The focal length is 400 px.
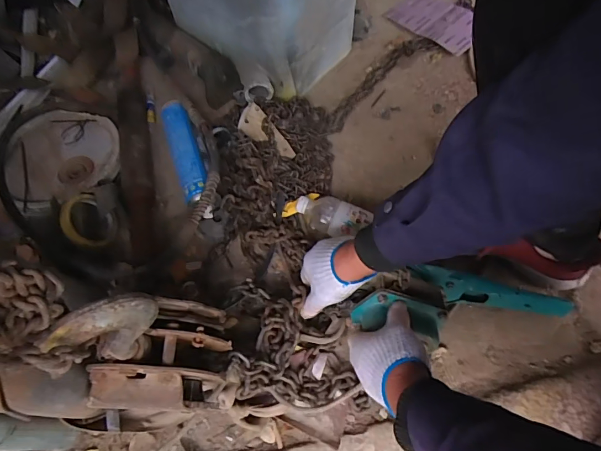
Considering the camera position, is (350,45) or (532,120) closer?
(532,120)

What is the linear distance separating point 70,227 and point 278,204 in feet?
1.152

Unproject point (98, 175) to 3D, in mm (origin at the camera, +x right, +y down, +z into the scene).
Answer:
(-383, -95, 766)

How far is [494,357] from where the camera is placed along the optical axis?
63.7 cm

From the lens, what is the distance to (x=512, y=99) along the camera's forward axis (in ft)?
1.005

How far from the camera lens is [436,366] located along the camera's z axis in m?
0.631

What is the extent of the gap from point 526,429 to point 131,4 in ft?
3.289

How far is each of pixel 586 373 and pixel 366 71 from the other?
703 mm

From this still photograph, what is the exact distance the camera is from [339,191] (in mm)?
759

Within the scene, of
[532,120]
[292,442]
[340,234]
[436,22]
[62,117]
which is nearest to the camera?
[532,120]

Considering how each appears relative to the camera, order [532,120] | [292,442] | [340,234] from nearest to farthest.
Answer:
[532,120]
[292,442]
[340,234]

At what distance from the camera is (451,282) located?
0.621 metres

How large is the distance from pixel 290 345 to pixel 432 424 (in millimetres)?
264

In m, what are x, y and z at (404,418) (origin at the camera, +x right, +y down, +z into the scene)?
(0.100, 0.187, 0.391)

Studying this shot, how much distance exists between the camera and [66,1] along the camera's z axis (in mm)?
1034

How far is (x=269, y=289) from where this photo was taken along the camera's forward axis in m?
0.683

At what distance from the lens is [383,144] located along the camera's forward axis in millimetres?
821

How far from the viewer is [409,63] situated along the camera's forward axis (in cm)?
90.2

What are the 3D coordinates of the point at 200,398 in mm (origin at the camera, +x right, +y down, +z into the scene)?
(-127, 219, 513)

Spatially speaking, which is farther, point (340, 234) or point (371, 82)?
point (371, 82)

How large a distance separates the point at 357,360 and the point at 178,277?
0.324 m

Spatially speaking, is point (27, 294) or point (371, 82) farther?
point (371, 82)

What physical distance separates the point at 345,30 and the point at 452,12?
11.50 inches
